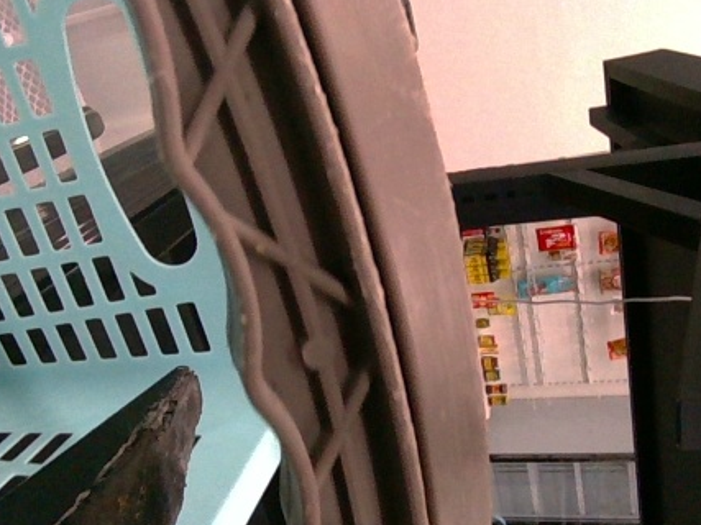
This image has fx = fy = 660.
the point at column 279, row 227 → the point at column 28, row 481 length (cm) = 4
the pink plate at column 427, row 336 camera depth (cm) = pink plate not visible
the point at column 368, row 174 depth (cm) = 7
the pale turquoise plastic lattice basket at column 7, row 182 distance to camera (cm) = 30
